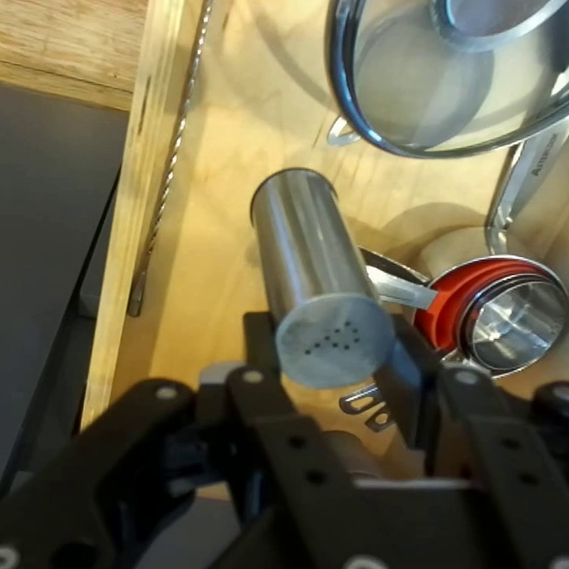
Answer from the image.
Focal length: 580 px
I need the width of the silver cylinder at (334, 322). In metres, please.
0.029 m.
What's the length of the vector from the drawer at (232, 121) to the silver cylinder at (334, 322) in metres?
0.183 m.
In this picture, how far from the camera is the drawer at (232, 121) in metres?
0.309 m.
